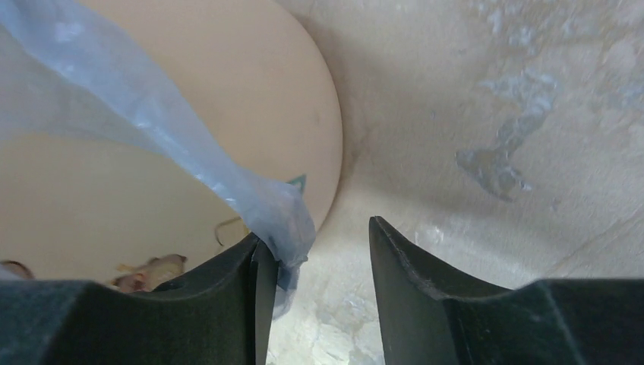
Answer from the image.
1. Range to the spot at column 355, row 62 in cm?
Estimated at 20.2 centimeters.
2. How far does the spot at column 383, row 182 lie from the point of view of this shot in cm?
The camera is 20.2 centimeters from the spot at column 383, row 182.
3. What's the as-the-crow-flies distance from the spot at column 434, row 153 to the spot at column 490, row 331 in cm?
roughly 14.1 centimeters
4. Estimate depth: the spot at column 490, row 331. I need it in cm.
Roughly 4.6 centimeters.
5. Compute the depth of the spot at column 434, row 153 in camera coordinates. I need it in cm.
17.8 centimeters or so.
